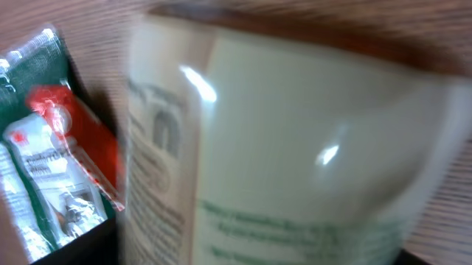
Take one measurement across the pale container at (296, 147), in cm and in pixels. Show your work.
True span ≈ 14.1 cm
Opposite edges: (128, 135), (458, 149)
Apparent span = √((458 − 128)² + (149 − 135)²) = 330 px
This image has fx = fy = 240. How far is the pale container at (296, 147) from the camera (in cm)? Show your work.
Distance from the camera = focal length × true span / apparent span = 240 × 14.1 / 330 = 10.3 cm
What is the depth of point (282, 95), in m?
0.090
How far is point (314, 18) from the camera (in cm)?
8.1
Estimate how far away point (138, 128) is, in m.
0.127
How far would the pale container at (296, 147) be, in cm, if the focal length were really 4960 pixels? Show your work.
Distance from the camera = focal length × true span / apparent span = 4960 × 14.1 / 330 = 211.9 cm
